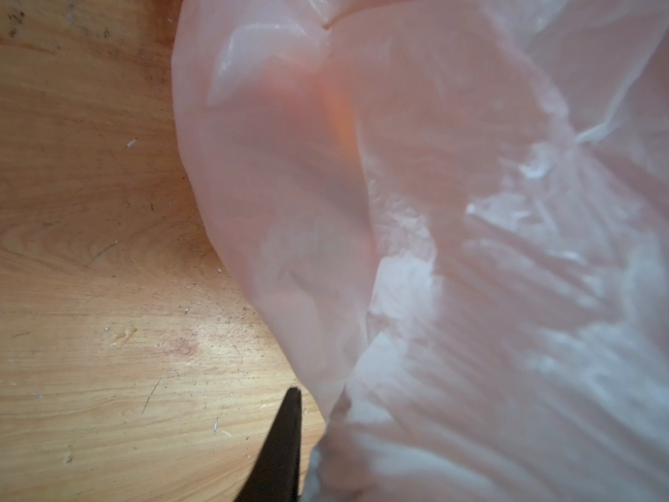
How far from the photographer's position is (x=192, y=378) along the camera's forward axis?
0.171 meters

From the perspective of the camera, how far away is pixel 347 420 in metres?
0.080

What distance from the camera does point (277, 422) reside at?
7.7 cm

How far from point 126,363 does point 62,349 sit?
0.030m

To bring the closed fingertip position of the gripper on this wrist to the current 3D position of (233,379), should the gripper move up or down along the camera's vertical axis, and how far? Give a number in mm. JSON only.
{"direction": "down", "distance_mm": 30}

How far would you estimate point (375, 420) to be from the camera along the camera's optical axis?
0.170 meters

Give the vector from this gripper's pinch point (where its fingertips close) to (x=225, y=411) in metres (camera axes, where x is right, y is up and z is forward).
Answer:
(-0.066, -0.050, 0.088)

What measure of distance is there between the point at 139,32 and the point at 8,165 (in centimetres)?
8.4

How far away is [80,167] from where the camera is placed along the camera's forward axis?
0.426 feet

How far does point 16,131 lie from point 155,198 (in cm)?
6.0

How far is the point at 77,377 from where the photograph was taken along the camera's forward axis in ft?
0.473

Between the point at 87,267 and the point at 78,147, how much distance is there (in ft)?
0.183

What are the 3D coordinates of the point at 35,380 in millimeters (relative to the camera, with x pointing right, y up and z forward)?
(-153, -61, 136)

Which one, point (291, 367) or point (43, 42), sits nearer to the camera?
point (43, 42)

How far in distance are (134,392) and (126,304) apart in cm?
4.9

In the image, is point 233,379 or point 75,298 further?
point 233,379

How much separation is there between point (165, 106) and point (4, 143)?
0.070 metres

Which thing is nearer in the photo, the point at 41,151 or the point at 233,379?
the point at 41,151

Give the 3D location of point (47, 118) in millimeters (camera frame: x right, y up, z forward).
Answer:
(-134, 58, 121)

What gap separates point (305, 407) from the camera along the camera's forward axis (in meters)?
0.208

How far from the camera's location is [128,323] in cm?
15.0

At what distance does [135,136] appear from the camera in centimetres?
13.7

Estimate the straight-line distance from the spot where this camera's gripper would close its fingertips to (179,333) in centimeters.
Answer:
10.9

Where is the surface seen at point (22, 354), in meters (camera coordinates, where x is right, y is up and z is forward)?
(-0.155, -0.048, 0.132)
